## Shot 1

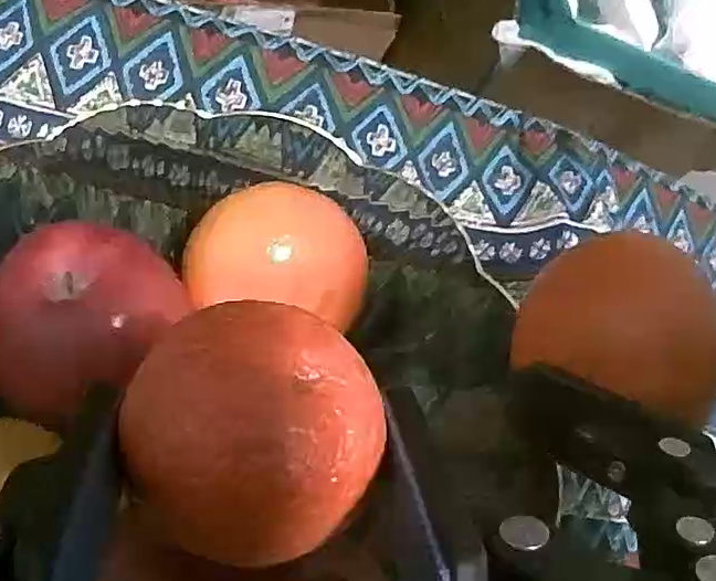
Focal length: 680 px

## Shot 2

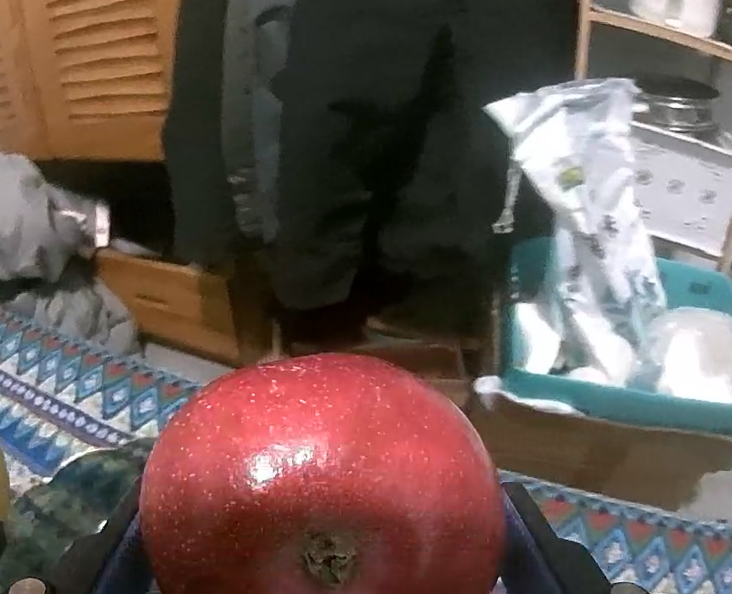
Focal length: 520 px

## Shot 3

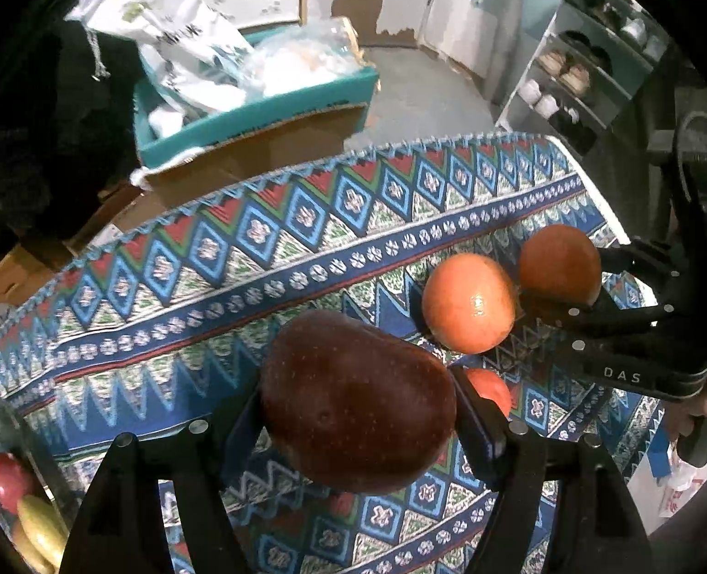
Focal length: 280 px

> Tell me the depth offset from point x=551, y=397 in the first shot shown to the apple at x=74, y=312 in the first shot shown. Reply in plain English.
The range offset of the apple at x=74, y=312 in the first shot shown beyond point x=551, y=397 in the first shot shown is 0.037 m.
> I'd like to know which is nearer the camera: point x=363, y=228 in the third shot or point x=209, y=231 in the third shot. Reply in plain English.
In the comparison between point x=363, y=228 in the third shot and point x=209, y=231 in the third shot, the closer to the camera is point x=209, y=231 in the third shot.
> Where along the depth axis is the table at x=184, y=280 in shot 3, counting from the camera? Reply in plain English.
The depth of the table at x=184, y=280 in shot 3 is 0.163 m.
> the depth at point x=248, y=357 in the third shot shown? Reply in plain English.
Along the camera's viewing axis, point x=248, y=357 in the third shot shown is 0.160 m out.
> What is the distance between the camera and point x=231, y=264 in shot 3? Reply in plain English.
The estimated depth of point x=231, y=264 in shot 3 from the camera is 0.173 m.
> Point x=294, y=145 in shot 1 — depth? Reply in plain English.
Looking through the camera, point x=294, y=145 in shot 1 is about 0.253 m away.
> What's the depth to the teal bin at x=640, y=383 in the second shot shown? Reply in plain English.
Looking through the camera, the teal bin at x=640, y=383 in the second shot shown is about 0.530 m away.
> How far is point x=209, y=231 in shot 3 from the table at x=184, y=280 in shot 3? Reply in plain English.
The 3D distance between point x=209, y=231 in shot 3 and the table at x=184, y=280 in shot 3 comes to 0.037 m.
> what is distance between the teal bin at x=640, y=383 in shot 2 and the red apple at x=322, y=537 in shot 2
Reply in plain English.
The vector from the teal bin at x=640, y=383 in shot 2 to the red apple at x=322, y=537 in shot 2 has a length of 0.561 m.
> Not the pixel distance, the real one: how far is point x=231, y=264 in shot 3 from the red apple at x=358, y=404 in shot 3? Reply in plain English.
The distance of point x=231, y=264 in shot 3 from the red apple at x=358, y=404 in shot 3 is about 0.138 m.
